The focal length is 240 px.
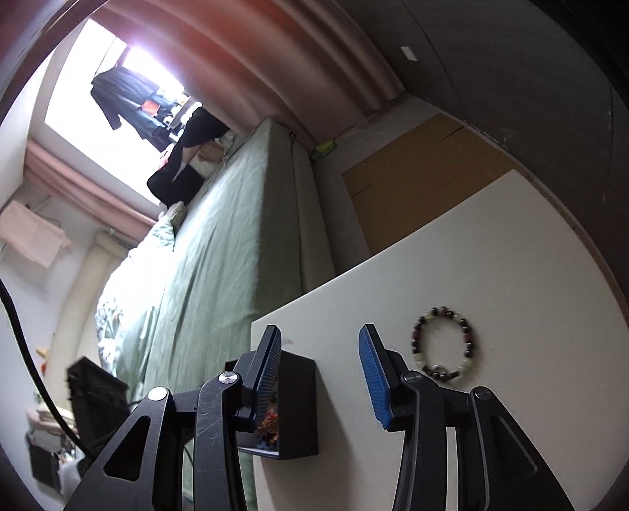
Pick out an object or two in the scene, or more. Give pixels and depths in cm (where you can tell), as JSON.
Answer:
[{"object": "desk", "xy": [511, 256], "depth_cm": 17.2}, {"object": "bead bracelet", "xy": [442, 346]}]

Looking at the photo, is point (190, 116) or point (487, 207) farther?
point (190, 116)

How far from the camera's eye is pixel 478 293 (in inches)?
7.25

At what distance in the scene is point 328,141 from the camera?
1.44 m

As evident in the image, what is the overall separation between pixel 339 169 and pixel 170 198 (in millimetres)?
1279

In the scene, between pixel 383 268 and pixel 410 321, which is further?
pixel 383 268

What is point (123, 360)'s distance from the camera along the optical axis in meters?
0.69

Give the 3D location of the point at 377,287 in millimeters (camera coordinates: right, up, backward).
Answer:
(66, -19, -264)

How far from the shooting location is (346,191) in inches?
45.05

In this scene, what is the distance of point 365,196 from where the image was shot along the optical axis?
41.00 inches

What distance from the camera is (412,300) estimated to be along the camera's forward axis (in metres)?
0.23

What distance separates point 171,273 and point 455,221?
112.6 centimetres

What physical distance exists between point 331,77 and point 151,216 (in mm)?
1763

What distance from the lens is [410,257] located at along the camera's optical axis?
0.25 meters

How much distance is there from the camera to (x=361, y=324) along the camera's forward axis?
0.26 m

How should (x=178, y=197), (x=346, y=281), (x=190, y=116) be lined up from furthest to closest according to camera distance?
(x=178, y=197) → (x=190, y=116) → (x=346, y=281)

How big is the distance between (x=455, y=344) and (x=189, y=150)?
1798 millimetres

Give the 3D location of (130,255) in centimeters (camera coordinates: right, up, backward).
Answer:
(-119.6, 9.9, -121.0)
